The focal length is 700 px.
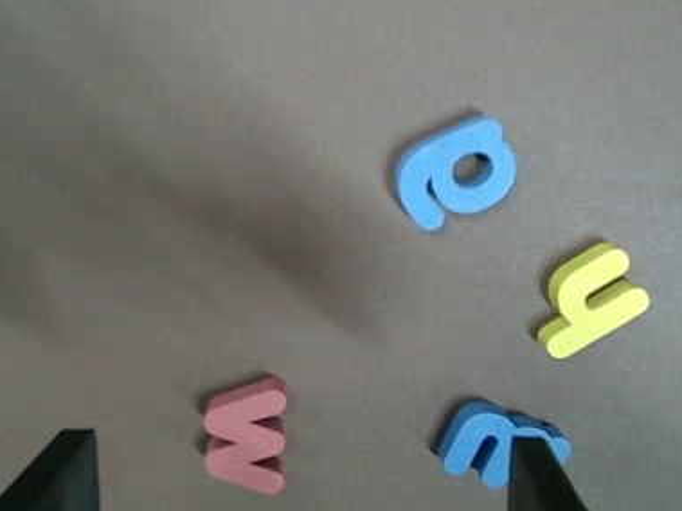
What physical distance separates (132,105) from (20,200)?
0.042m

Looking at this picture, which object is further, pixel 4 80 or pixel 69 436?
pixel 4 80

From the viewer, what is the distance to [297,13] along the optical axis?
183 millimetres

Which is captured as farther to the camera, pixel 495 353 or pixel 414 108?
pixel 495 353

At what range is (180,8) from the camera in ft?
0.592

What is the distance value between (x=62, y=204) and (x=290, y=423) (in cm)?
9.5

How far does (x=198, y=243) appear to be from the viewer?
0.201 meters

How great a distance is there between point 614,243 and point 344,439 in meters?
0.103

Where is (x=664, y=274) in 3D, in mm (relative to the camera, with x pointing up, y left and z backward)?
(-6, -99, -213)

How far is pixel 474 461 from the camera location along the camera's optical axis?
0.749 feet

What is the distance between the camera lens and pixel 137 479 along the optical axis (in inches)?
8.80

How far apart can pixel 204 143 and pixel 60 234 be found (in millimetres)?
49

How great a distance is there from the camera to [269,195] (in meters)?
0.198

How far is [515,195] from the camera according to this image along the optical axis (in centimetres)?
20.2

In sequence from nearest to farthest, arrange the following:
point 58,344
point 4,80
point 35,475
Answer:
point 35,475, point 4,80, point 58,344

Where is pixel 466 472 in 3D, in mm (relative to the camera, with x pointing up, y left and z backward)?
(-70, -41, -230)

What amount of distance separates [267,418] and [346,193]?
74 millimetres

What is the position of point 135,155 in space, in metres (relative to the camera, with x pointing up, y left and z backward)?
(0.028, 0.057, -0.192)

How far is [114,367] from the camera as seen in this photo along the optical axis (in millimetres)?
211

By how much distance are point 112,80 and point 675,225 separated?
16.8 centimetres

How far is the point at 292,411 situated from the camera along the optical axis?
0.219 m

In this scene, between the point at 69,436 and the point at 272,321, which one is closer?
the point at 69,436

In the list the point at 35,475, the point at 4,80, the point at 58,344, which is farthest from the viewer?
the point at 58,344
